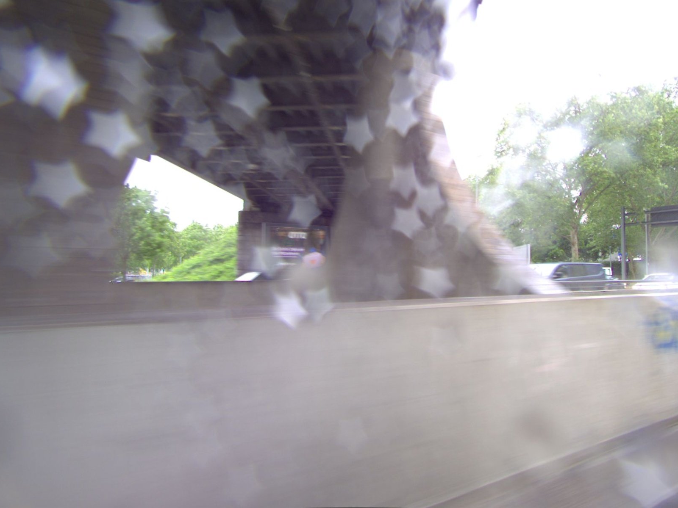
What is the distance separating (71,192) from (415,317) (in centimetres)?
437

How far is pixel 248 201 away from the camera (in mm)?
23709

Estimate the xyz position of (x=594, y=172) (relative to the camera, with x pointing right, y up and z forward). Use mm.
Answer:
(24404, 7502, 38749)

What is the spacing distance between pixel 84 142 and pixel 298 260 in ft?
67.5

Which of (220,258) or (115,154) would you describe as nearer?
(115,154)

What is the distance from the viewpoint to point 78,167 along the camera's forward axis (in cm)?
348

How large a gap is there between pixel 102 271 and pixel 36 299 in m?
0.40

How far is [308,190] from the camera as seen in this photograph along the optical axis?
801 inches

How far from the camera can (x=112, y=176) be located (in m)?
3.57

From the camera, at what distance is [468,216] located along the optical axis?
5.49 metres

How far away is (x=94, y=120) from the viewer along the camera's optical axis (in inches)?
151

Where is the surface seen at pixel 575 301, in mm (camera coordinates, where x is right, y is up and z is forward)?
(9187, -1781, 15796)

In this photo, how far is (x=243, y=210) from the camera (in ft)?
75.6

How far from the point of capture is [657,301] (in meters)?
19.0

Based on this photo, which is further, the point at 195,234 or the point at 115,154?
the point at 195,234

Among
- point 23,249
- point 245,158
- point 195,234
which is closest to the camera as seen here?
point 23,249

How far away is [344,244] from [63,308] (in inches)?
227

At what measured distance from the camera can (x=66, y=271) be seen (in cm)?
272

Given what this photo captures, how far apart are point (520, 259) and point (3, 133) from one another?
37.7 m

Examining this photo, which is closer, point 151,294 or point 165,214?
point 151,294

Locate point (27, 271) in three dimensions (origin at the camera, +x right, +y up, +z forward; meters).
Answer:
(-1.87, -0.10, 2.59)

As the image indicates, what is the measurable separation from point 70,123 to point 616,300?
786 inches

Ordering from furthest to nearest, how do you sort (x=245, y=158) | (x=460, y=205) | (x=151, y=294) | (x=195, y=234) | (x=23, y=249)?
1. (x=195, y=234)
2. (x=245, y=158)
3. (x=151, y=294)
4. (x=460, y=205)
5. (x=23, y=249)
